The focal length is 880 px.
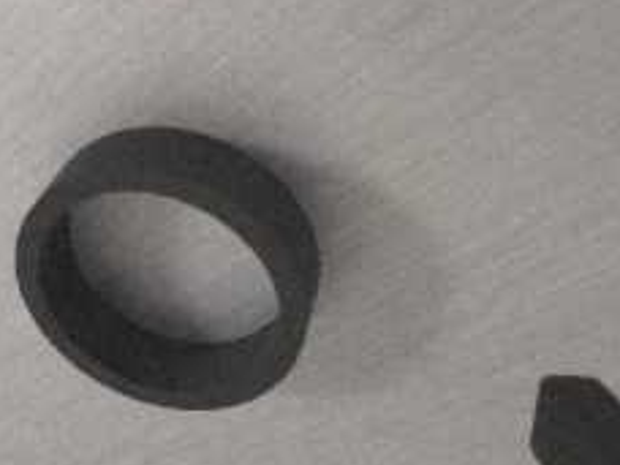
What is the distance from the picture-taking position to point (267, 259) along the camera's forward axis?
9.61 inches

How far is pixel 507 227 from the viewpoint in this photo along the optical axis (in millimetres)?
254

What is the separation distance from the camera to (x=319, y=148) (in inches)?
9.80

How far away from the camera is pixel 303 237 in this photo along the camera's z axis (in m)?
0.256

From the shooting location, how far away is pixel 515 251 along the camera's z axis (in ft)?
0.846

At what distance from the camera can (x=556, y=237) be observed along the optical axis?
0.830 ft

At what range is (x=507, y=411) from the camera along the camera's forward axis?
293 millimetres

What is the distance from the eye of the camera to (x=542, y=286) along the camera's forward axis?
0.263 meters

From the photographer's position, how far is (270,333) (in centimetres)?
28.1
